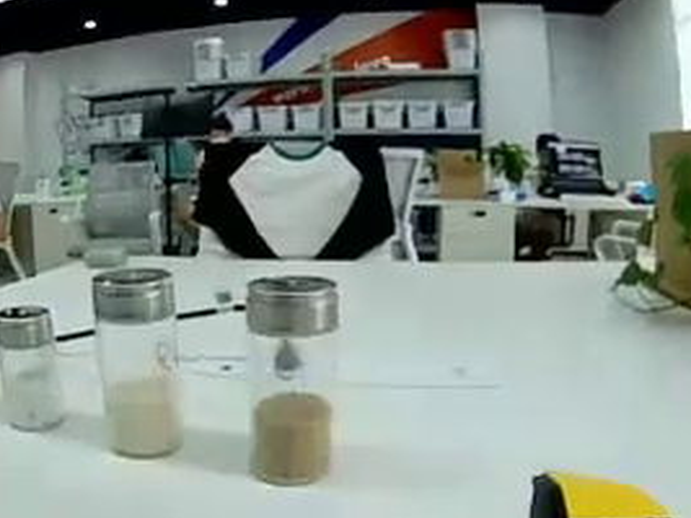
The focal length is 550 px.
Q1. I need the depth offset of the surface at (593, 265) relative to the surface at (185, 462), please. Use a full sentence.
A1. From the viewpoint, the surface at (593, 265) is farther than the surface at (185, 462) by approximately 68.8cm.

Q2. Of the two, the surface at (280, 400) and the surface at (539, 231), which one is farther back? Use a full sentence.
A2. Of the two, the surface at (280, 400) and the surface at (539, 231), the farther is the surface at (539, 231).

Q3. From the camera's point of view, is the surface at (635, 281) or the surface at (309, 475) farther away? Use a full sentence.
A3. From the camera's viewpoint, the farther of the surface at (309, 475) and the surface at (635, 281) is the surface at (635, 281).

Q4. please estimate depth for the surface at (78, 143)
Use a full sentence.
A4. Seen from the camera, the surface at (78, 143) lies at a depth of 524.7cm.

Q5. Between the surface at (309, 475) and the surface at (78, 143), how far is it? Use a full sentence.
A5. The real-world distance between the surface at (78, 143) and the surface at (309, 475) is approximately 583.5cm.

